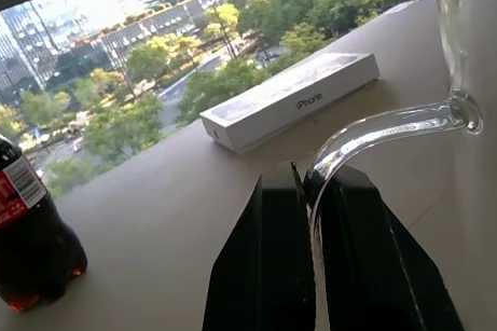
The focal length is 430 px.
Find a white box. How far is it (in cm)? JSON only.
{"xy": [253, 115], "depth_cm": 41.6}
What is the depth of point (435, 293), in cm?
6.1
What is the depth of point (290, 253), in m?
0.066
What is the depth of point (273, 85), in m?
0.472
